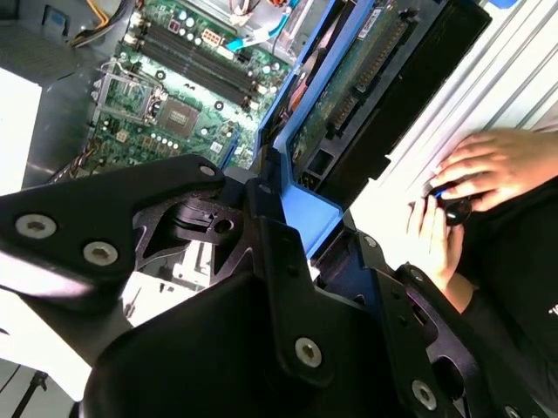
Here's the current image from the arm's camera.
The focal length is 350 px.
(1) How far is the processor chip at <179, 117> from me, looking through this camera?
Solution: approximately 42.4 cm
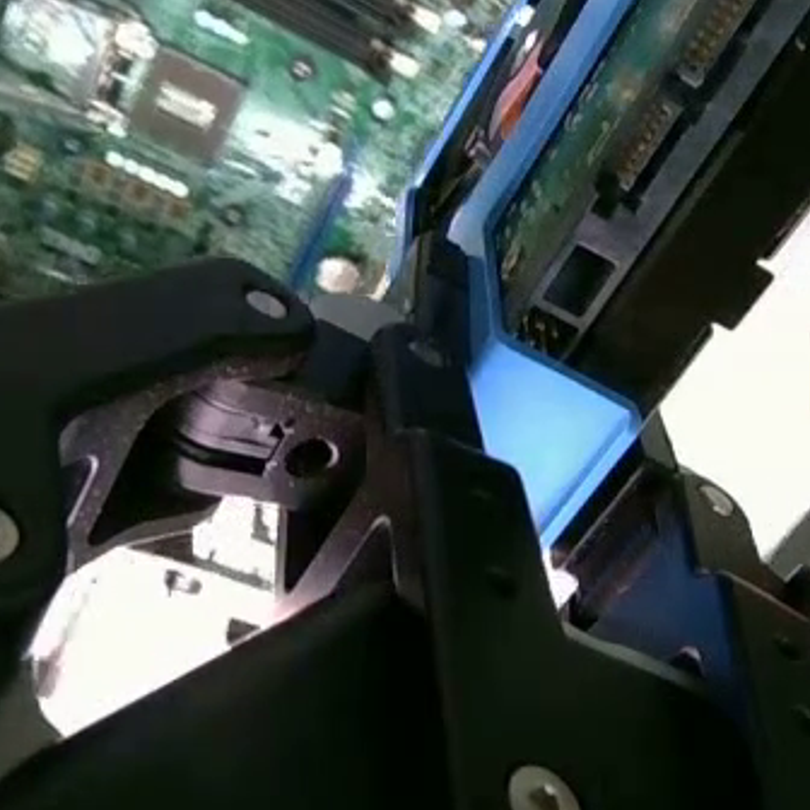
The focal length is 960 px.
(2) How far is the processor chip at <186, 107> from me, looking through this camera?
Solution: approximately 41.2 cm
